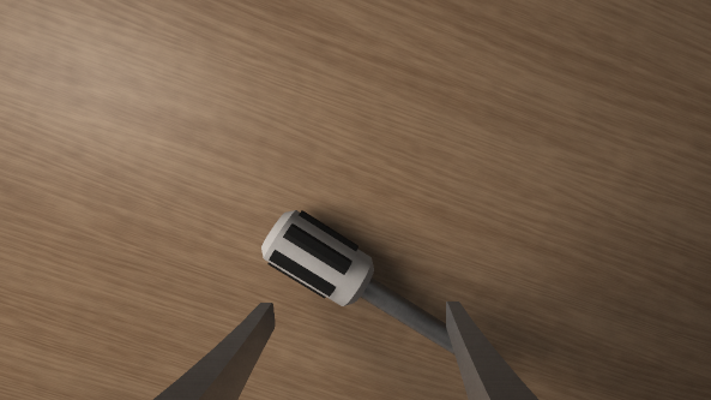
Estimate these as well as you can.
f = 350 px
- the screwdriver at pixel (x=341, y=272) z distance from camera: 5 inches
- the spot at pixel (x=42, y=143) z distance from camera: 5 inches
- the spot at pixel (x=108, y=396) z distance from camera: 7 inches
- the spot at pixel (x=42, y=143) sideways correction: Left 5 inches
